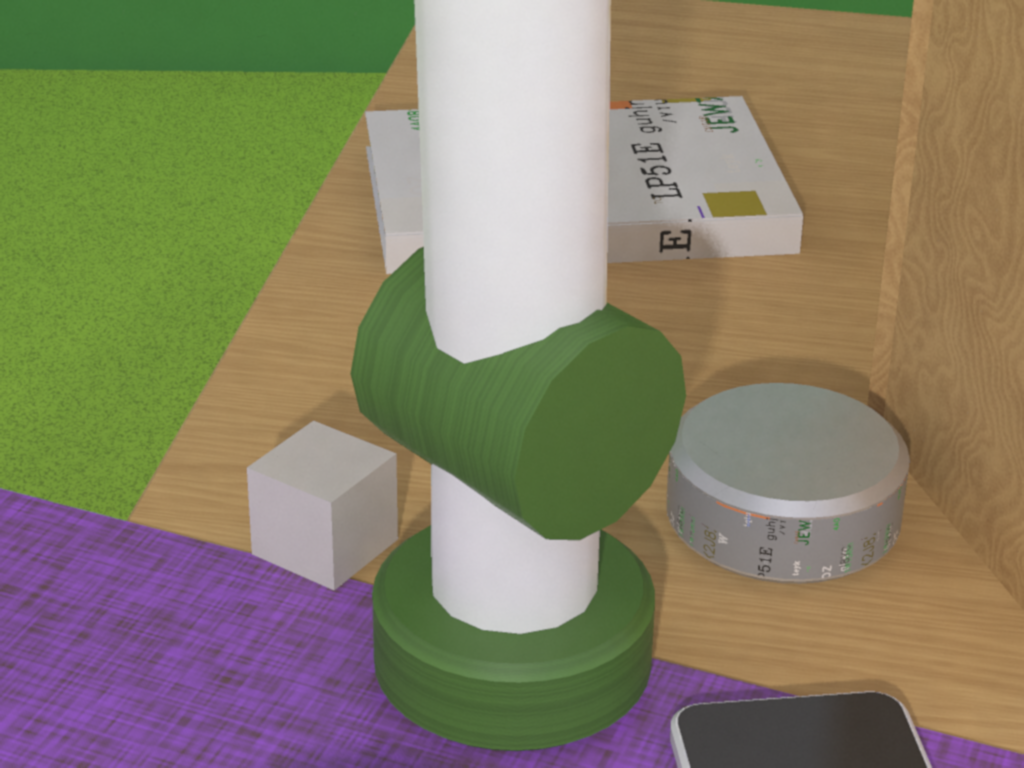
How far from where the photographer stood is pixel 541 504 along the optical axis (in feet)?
2.110

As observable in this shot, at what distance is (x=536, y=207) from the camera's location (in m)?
0.611

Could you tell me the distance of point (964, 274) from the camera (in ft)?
2.522

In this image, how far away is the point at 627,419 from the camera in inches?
25.77

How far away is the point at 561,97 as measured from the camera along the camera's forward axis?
0.596m

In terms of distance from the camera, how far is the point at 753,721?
69.7 centimetres

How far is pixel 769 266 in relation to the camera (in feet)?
3.189

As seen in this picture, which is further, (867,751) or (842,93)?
(842,93)

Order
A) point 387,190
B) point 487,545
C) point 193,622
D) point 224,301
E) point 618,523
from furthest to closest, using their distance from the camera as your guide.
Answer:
1. point 224,301
2. point 387,190
3. point 618,523
4. point 193,622
5. point 487,545

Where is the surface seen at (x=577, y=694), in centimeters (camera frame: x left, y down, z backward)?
(-2.0, 9.6, -68.4)

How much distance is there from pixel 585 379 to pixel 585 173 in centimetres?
6.0

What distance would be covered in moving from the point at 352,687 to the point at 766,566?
0.152 metres

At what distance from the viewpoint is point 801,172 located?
1.052 meters

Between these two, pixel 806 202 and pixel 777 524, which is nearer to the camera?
pixel 777 524

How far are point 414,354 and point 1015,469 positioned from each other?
226 millimetres

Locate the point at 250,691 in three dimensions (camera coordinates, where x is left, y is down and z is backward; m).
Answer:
(0.085, 0.100, -0.719)

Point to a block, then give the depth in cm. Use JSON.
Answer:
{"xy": [323, 504], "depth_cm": 74.8}

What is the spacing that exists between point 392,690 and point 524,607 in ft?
0.178
